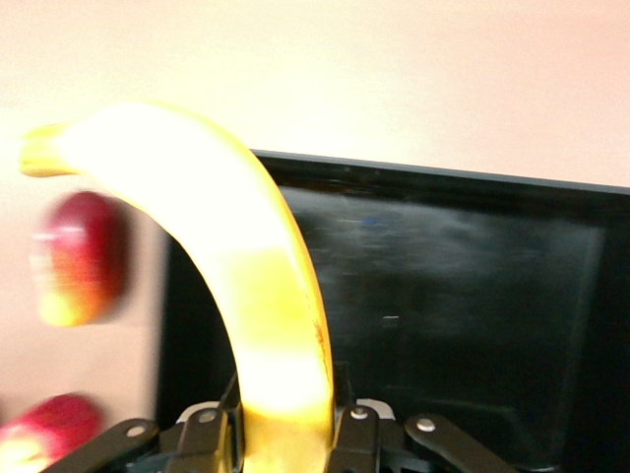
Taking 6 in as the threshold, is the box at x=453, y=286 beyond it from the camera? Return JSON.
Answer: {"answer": true}
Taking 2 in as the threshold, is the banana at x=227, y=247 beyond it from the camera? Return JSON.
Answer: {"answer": true}
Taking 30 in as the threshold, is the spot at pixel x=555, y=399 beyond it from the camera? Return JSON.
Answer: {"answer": false}
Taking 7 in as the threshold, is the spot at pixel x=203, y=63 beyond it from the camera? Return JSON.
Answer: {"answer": true}
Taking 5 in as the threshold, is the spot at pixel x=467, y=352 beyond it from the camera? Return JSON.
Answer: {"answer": true}
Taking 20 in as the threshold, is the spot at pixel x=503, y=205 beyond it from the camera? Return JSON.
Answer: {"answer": false}
